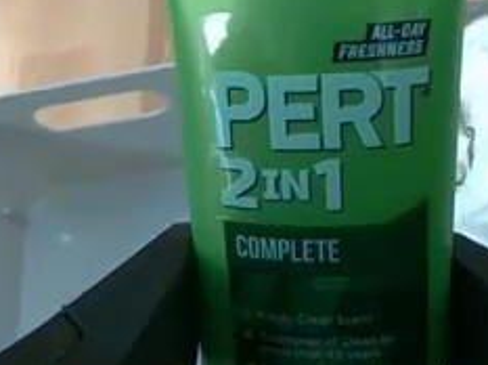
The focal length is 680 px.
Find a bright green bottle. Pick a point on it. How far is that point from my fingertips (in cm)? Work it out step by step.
Where the fingertips would meet: at (318, 257), depth: about 11.0 cm
Bright green bottle: at (313, 154), depth: about 8.1 cm
Ahead = object depth - fingertip depth = 8.1 - 11.0 = -2.9 cm
Right of the fingertips: about -0.3 cm
Down from the fingertips: about -1.7 cm
Total distance = sqrt(ahead^2 + right^2 + down^2) = sqrt((-2.9)^2 + (-0.3)^2 + (-1.7)^2) = 3.4 cm
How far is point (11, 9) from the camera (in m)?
0.403
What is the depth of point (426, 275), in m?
0.088
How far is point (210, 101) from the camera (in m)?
0.084
